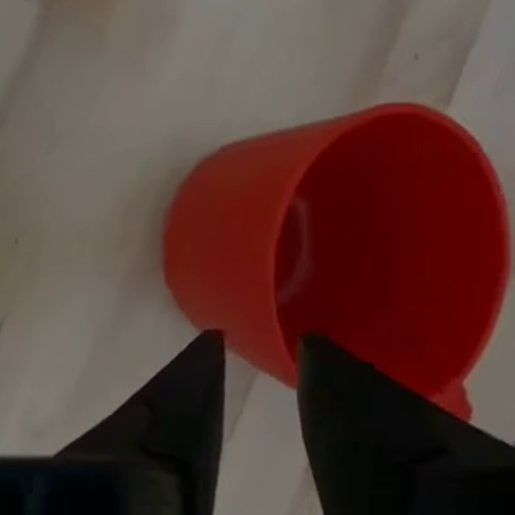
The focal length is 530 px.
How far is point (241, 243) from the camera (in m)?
0.154
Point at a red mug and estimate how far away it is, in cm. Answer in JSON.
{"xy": [338, 215], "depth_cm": 21.8}
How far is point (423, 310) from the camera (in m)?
0.183
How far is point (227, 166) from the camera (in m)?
0.184
